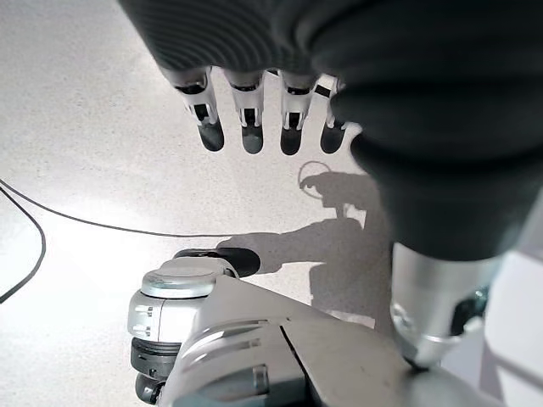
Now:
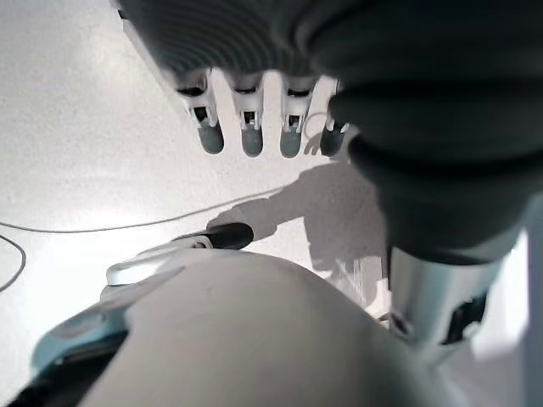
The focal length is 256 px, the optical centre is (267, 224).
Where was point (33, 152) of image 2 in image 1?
[77, 134]
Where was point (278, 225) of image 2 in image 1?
[284, 263]
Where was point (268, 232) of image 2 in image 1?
[274, 267]
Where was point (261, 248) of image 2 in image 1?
[263, 281]
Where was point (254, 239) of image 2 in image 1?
[260, 270]
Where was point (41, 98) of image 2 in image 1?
[101, 89]
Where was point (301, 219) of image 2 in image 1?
[307, 263]
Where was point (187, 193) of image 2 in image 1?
[208, 209]
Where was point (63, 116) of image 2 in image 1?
[116, 110]
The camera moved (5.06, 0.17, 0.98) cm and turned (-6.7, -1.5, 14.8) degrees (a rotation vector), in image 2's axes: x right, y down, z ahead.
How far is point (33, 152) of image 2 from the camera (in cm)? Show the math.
Same point in image 1: (77, 134)
Lens distortion: small
With the camera's turn undone = (77, 134) rotated by (6.7, 1.5, -14.8) degrees = (60, 154)
Shift in x = 60 - 33 = 27 px
Pixels from centre = 60 - 267 = -207 px
Depth = (focal length × move right - pixels from centre × move ahead) / shift = (256 × 5.06 - (-207) × 0.98) / 27 = (1295.36 - (-202.86)) / 27 = 1498.22 / 27 = 55.5 cm
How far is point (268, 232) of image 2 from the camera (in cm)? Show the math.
Same point in image 1: (274, 267)
Lens distortion: small
With the camera's turn undone = (274, 267) rotated by (6.7, 1.5, -14.8) degrees = (287, 233)
Shift in x = 287 - 268 = 19 px
Pixels from centre = 287 - 267 = 20 px
Depth = (focal length × move right - pixels from centre × move ahead) / shift = (256 × 5.06 - 20 × 0.98) / 19 = (1295.36 - 19.6) / 19 = 1275.76 / 19 = 67.1 cm
